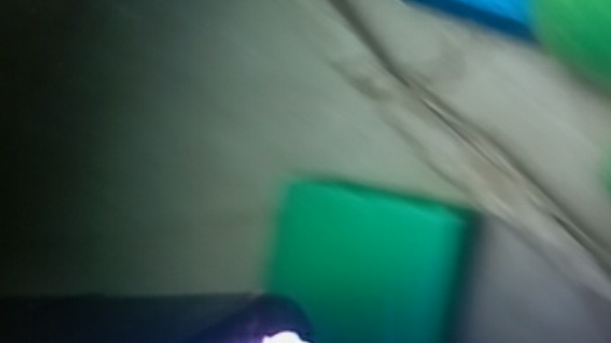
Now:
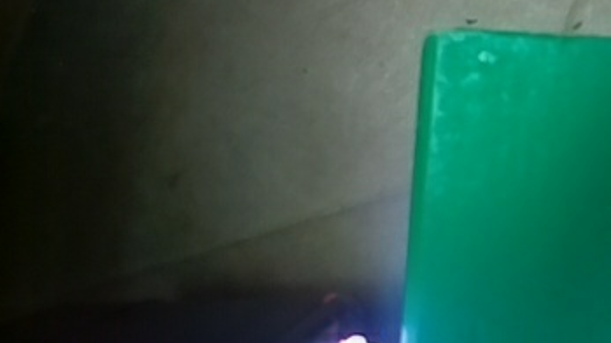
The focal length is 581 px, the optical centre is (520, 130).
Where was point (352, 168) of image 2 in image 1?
[213, 185]
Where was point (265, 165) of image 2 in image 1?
[161, 173]
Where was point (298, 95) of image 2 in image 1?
[189, 134]
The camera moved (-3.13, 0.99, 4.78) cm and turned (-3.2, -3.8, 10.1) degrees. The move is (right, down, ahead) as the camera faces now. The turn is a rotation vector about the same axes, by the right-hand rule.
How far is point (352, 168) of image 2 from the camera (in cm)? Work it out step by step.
Match in image 1: (213, 185)
Lens distortion: too large to triangulate
Depth by eye ≈ 7.1 cm
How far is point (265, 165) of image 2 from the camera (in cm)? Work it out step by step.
Match in image 1: (161, 173)
Lens distortion: too large to triangulate
Depth by eye ≈ 7.2 cm
